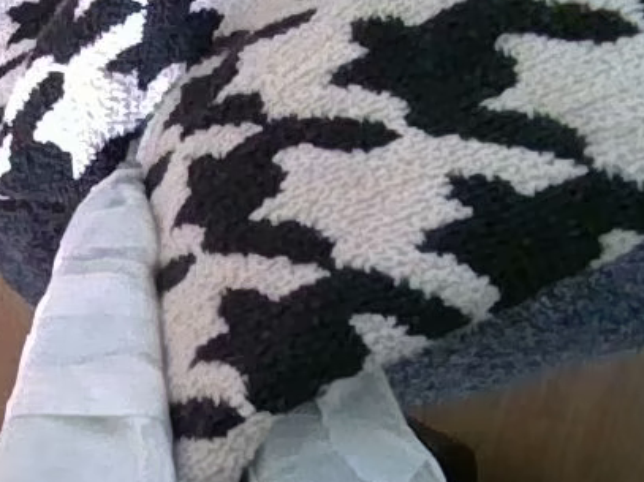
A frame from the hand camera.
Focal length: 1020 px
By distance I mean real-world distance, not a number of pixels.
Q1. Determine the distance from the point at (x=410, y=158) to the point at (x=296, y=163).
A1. About 12mm

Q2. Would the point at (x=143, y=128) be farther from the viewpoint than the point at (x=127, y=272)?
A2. Yep

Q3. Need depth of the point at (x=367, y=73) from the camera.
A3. About 118mm

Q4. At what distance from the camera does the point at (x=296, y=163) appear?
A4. About 115mm

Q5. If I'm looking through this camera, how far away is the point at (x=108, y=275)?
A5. About 112mm

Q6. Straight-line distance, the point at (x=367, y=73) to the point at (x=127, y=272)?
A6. About 35mm

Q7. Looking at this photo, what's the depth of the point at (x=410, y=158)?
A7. About 112mm

